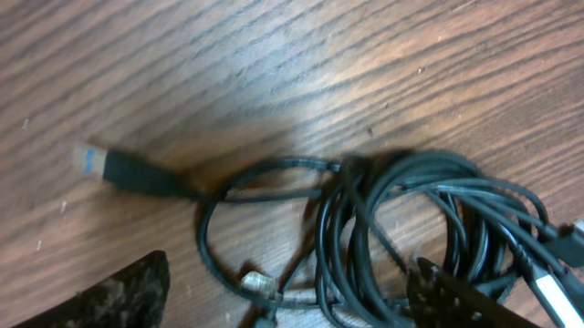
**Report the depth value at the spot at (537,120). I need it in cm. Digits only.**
15.5

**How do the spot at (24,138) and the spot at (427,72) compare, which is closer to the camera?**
spot at (24,138)

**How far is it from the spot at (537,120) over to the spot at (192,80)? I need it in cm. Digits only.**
17.6

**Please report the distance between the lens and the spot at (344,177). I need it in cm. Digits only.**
13.8

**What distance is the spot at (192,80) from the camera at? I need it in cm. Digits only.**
12.7

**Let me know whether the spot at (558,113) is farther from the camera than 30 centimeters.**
Nope.

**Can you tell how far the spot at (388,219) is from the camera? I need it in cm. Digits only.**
14.9

